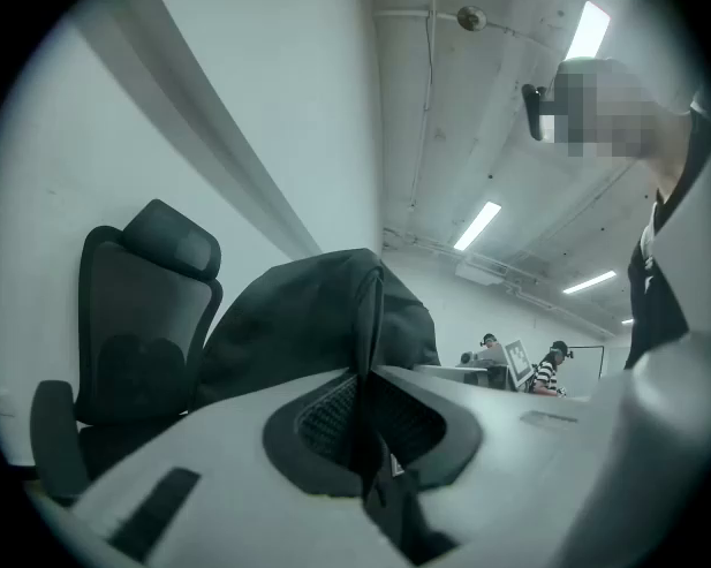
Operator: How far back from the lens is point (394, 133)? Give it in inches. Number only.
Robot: 60.6
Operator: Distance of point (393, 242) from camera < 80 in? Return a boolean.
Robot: false
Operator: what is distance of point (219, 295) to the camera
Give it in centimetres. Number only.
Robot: 61.9
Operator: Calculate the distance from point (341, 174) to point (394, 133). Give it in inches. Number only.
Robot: 41.5
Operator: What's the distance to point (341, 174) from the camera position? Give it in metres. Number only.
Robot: 1.188
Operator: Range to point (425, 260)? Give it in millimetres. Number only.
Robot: 3496
